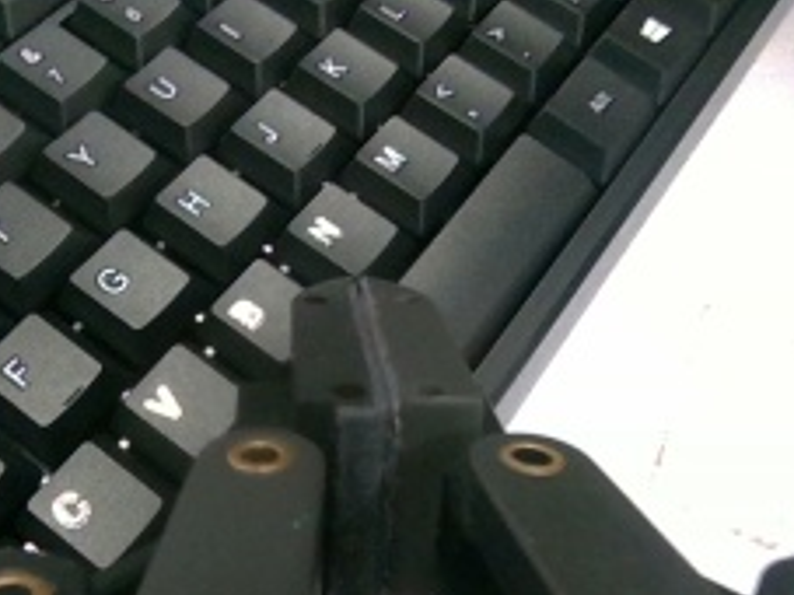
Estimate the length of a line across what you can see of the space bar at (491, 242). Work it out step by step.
Actual size: about 1.7 cm
Opposite edges: (454, 216), (537, 274)
Apparent size = sqrt((537 - 454)^2 + (274 - 216)^2) = 101 px
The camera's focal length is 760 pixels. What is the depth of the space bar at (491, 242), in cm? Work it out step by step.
Distance from the camera = focal length * actual size / apparent size = 760 * 1.7 / 101 = 12.8 cm
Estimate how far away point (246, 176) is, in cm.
12.6
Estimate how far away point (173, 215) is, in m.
0.117
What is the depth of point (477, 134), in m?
0.130
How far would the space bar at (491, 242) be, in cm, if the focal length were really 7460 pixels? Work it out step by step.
Distance from the camera = focal length * actual size / apparent size = 7460 * 1.7 / 101 = 125.6 cm
